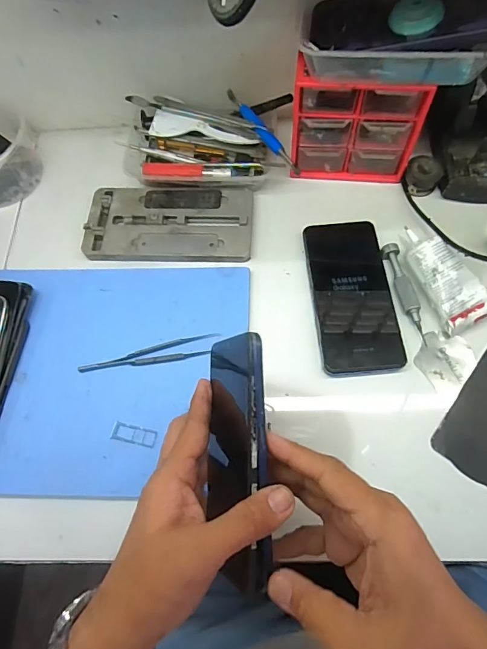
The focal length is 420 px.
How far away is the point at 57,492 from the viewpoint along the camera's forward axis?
0.357m

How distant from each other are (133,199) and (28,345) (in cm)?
19.3

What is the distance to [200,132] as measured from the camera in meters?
0.479

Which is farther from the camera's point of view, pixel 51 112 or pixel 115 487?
pixel 51 112

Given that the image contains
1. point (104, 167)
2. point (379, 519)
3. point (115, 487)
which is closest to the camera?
point (379, 519)

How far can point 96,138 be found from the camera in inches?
21.04

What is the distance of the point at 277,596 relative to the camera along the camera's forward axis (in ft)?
0.806

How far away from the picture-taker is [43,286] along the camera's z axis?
43.1cm

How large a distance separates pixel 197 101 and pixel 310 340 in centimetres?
31.2

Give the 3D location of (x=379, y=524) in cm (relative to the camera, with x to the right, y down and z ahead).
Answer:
(7.6, 11.1, 23.5)

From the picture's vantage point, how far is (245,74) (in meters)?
0.467

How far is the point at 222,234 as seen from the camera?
17.48 inches

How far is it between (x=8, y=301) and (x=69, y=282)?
63 millimetres

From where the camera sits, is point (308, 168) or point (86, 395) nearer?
point (86, 395)

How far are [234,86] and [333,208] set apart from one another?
0.180 m

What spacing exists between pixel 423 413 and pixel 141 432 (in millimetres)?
247

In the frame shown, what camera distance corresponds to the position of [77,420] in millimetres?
380

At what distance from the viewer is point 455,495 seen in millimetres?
342

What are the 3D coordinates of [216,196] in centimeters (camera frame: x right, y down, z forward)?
(-3.0, -14.1, 46.4)

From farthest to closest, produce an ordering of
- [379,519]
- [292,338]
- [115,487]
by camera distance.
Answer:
1. [292,338]
2. [115,487]
3. [379,519]

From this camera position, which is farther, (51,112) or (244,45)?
(51,112)

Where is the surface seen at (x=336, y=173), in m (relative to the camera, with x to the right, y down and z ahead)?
(0.105, -0.171, 0.479)

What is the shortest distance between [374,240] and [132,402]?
290 mm
